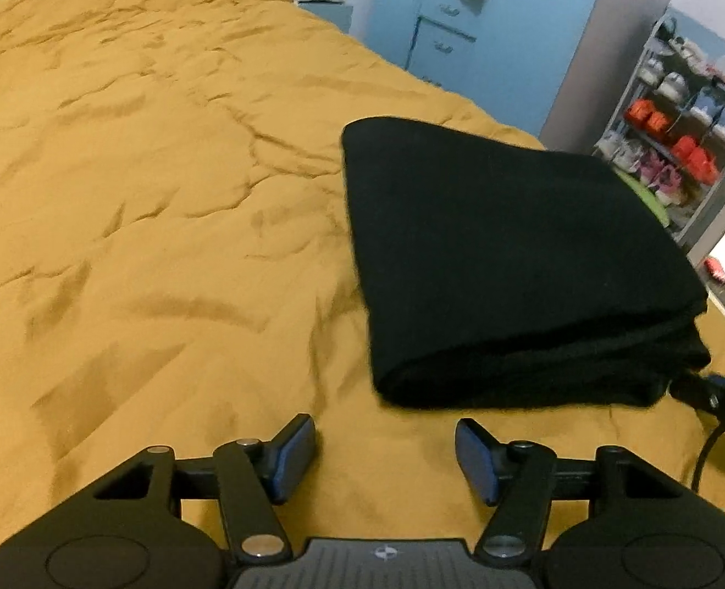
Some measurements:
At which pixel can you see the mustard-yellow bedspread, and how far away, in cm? column 134, row 226, 23.4 cm
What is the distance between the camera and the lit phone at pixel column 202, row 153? This image doesn't seem to have a lit phone in it.
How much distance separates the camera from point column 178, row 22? 68.0 cm
